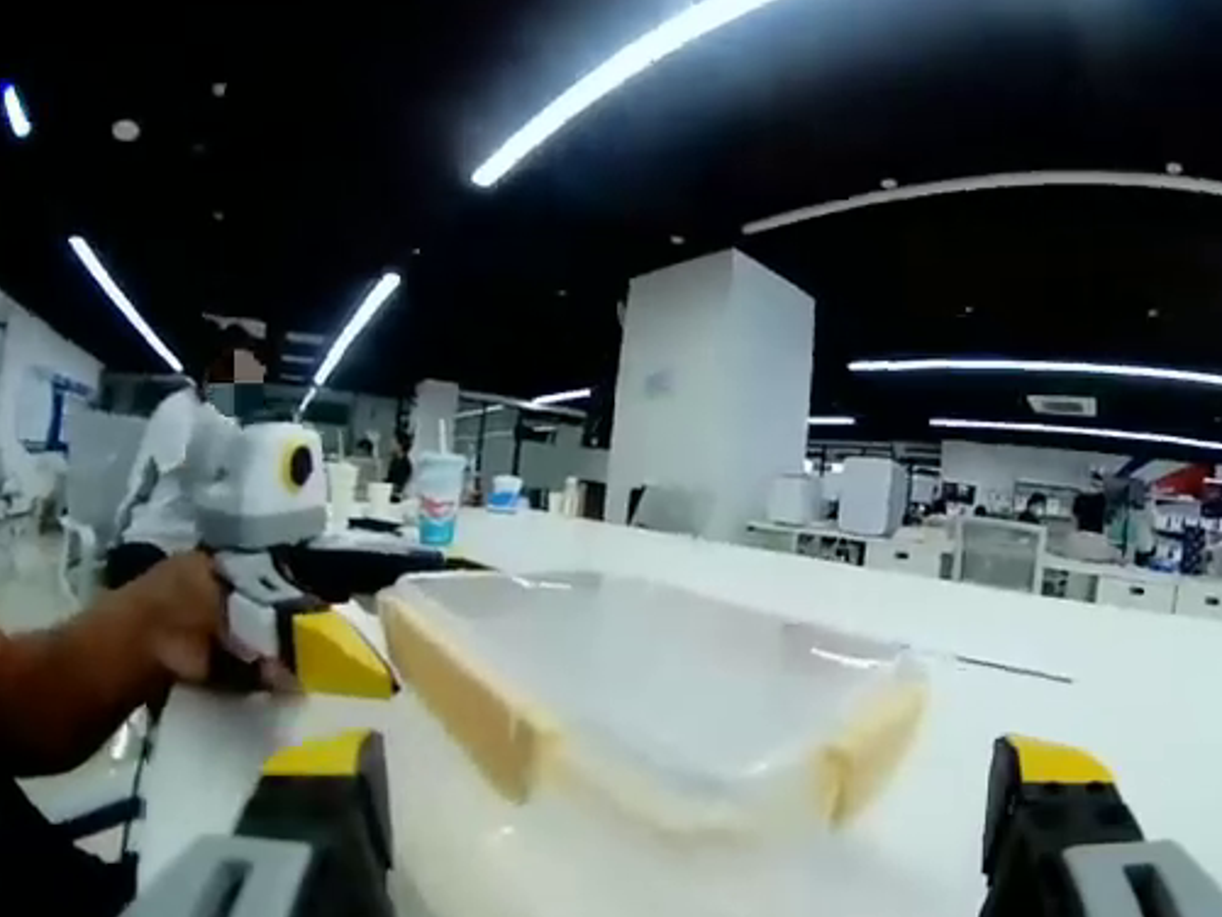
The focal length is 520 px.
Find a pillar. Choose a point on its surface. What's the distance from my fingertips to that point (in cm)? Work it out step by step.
Where the fingertips would meet: pixel (723, 730), depth: about 12.8 cm
Pillar: pixel (698, 340), depth: about 283.2 cm
Forward = object depth - fingertip depth = 283.2 - 12.8 = 270.4 cm
Right of the fingertips: about 9.5 cm
Down from the fingertips: about -108.7 cm
Straight-line distance = sqrt(forward^2 + right^2 + down^2) = sqrt(270.4^2 + 9.5^2 + (-108.7)^2) = 291.6 cm
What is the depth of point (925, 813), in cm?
18.4
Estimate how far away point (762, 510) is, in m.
2.932
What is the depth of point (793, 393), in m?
3.082
